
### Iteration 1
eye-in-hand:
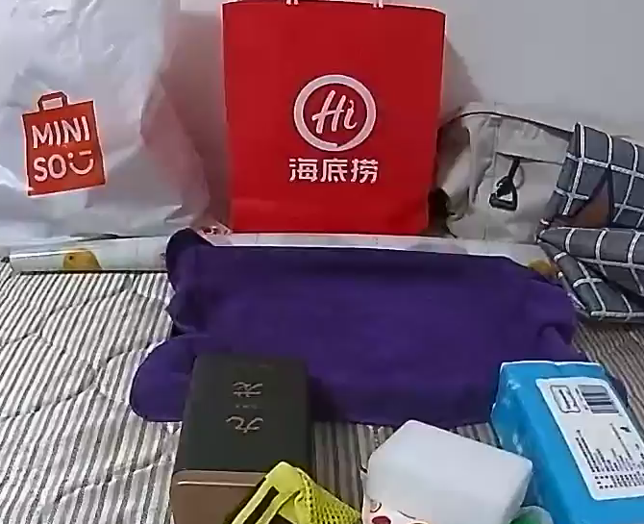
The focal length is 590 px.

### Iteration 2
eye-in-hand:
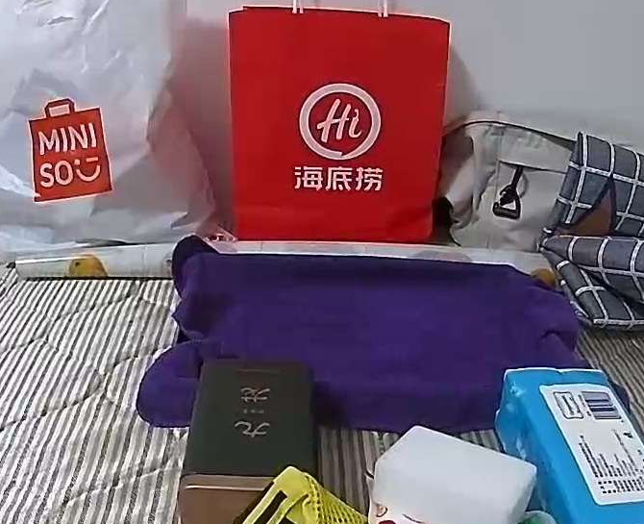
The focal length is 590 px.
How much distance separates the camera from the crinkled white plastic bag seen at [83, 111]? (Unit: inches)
21.4
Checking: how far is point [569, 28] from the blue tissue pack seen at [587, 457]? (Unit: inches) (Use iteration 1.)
23.5
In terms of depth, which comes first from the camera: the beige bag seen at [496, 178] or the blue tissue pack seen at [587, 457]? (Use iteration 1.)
blue tissue pack
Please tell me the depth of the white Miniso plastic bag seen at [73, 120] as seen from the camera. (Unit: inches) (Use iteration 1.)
21.4
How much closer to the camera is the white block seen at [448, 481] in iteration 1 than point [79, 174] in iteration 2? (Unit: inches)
11.2
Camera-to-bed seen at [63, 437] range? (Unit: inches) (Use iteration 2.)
15.9
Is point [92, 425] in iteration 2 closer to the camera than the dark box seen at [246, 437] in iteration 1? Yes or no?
no
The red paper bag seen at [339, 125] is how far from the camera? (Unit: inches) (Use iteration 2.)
24.6
